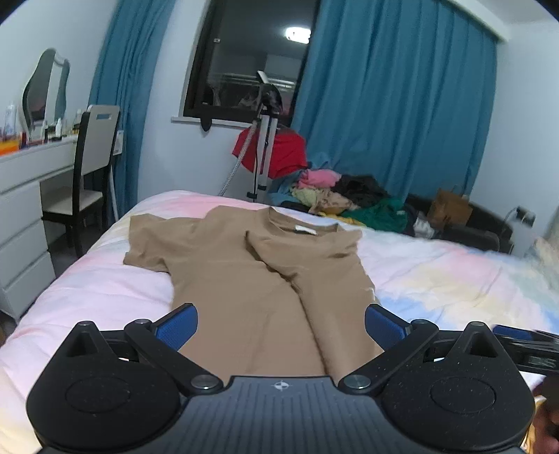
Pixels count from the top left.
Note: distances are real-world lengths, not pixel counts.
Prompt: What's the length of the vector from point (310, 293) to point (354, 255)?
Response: 19.9 cm

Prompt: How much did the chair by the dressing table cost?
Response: I can't tell what the chair cost from a photo.

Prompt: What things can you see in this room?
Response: A bed, tan cloth, curtains, chair, dressing table, mirror, window and piled clothes.

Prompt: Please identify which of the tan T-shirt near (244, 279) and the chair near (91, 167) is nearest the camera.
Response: the tan T-shirt

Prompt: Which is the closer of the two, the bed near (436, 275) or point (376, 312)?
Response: point (376, 312)

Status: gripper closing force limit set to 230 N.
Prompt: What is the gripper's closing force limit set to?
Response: The gripper's closing force limit is set to 230 N.

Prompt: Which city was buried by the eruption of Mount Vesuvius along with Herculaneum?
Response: Pompeii was buried along with Herculaneum in AD 79.

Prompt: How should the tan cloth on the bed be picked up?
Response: Grip it gently by an edge and lift slowly so it doesn't snag or crumple.

